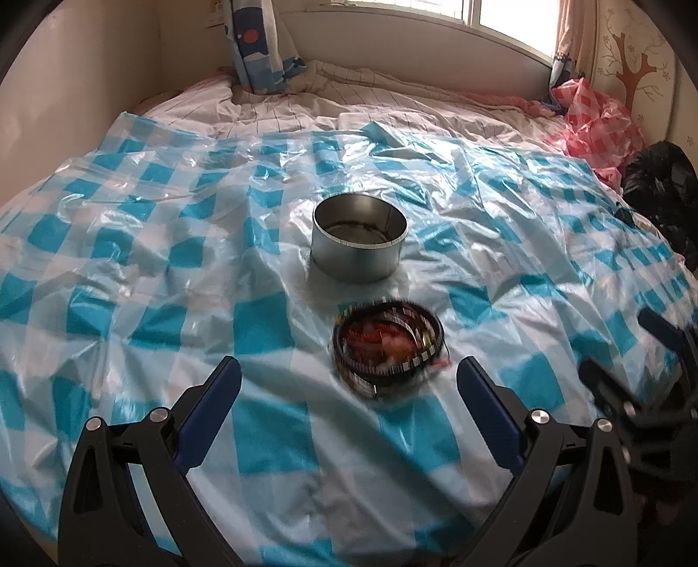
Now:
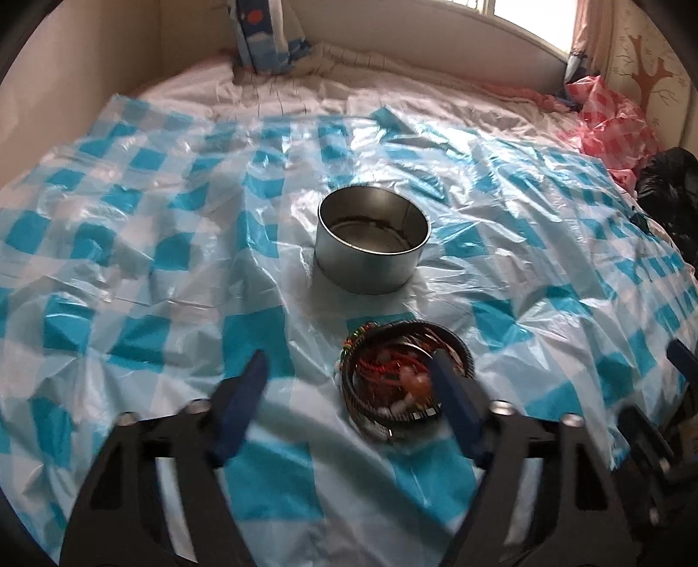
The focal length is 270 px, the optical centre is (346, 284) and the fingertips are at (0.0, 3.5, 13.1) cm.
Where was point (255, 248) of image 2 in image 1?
[260, 247]
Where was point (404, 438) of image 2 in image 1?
[386, 394]
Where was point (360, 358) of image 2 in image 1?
[349, 330]
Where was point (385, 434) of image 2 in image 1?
[371, 392]
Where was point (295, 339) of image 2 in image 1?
[295, 317]
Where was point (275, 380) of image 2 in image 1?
[277, 352]
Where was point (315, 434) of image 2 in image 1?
[312, 392]
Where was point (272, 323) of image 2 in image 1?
[276, 306]
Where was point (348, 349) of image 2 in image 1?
[338, 325]
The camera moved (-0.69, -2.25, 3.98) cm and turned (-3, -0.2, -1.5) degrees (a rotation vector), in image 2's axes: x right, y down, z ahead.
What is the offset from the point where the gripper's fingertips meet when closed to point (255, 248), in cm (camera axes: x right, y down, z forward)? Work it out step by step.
In image 1: (260, 247)
Lens distortion: small
Without the rotation = (260, 247) rotated by (3, 0.2, 1.5) degrees = (261, 230)
Parallax in y = 230 - 248 = -18 px
Pixels from centre = 230 - 284 = -54 px
Depth = (focal length * move down - pixels from centre * move ahead) / parallax = (270 * (-2.25) - (-54) * 3.98) / (-18) = (-607.5 - (-214.92)) / (-18) = -392.58 / (-18) = 21.8 cm
Right of the camera ~ -7.7 cm
Down from the camera ~ -3.0 cm
From the fingertips = (right, down, depth) - fingertips = (-7.7, -3.0, 21.8) - (0.0, 3.5, 13.1) = (-7.7, -6.5, 8.7) cm
Between the fingers? no
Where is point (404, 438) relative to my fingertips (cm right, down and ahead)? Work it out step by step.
In image 1: (386, 394)
Lens distortion: too large to triangulate
Depth by eye ~ 13.9 cm
Right of the camera ~ 3.4 cm
Down from the camera ~ 9.2 cm
From the fingertips = (right, down, depth) - fingertips = (3.4, 9.2, 13.9) - (0.0, 3.5, 13.1) = (3.4, 5.7, 0.8) cm
Between the fingers? no
